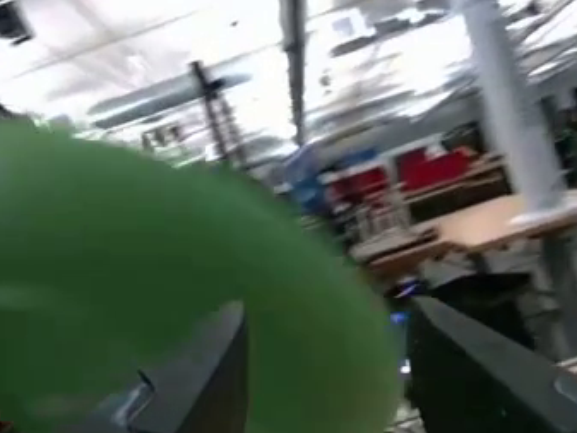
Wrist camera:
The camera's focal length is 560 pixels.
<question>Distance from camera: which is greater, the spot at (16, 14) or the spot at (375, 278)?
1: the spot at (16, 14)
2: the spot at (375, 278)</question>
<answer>1</answer>
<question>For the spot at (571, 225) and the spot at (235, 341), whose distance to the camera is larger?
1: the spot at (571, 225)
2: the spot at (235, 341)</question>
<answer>1</answer>
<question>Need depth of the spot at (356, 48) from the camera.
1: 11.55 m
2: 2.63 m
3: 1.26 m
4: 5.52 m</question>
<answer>4</answer>
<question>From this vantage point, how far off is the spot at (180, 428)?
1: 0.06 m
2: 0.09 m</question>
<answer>1</answer>
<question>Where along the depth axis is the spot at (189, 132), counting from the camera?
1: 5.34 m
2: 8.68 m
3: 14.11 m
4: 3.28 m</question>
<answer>1</answer>
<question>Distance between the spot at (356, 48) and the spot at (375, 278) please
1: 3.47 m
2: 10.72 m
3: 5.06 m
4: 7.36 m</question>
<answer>1</answer>
